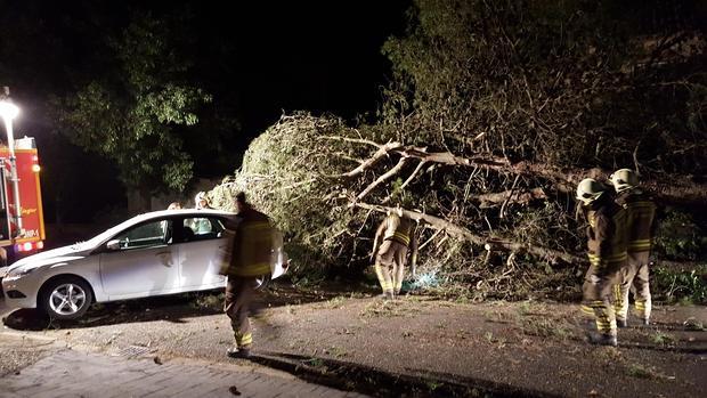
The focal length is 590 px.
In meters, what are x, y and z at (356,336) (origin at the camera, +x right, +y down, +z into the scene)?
(0.03, 1.42, 6.09)

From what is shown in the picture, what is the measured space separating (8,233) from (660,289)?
9112 mm

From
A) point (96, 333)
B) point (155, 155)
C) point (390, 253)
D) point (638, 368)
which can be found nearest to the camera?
point (638, 368)

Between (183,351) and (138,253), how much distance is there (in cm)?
208

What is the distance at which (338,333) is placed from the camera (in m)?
6.24

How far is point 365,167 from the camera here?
9805mm

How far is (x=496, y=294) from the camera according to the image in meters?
7.90

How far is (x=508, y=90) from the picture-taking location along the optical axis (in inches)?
345

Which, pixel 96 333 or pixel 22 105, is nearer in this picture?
pixel 96 333

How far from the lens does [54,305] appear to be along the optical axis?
280 inches

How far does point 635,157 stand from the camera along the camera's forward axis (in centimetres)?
791

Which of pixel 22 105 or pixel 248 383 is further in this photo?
pixel 22 105

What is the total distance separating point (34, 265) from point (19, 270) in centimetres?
20

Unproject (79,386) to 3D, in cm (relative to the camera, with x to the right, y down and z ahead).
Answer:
(-228, 155, 493)

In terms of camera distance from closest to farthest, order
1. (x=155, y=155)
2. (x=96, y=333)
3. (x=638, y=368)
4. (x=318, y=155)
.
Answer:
1. (x=638, y=368)
2. (x=96, y=333)
3. (x=318, y=155)
4. (x=155, y=155)

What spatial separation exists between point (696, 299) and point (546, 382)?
3.73 meters

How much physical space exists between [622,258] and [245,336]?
11.9ft

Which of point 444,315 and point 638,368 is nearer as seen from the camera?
point 638,368

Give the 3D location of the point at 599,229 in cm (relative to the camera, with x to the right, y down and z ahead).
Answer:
(228, 29, 551)

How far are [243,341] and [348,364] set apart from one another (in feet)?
3.32

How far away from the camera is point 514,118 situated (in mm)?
8648

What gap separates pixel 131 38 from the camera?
13.4m

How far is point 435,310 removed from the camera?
7137 millimetres
